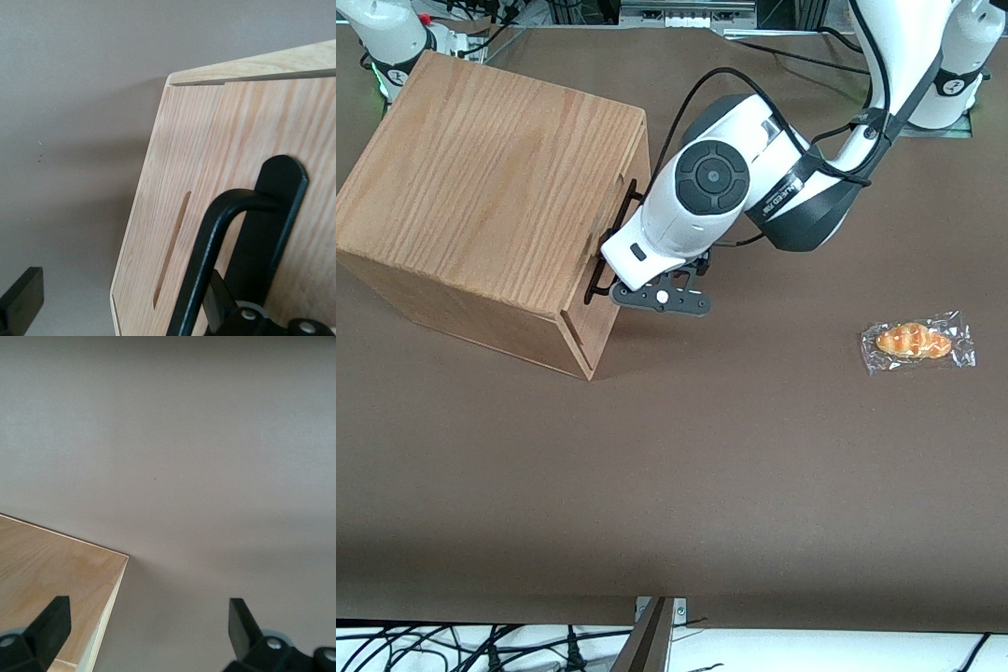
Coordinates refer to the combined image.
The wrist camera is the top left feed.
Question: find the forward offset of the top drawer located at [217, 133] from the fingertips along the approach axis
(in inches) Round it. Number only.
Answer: 2

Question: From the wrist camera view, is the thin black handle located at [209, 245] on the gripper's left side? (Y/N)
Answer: N

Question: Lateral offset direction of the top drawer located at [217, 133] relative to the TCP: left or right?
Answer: right

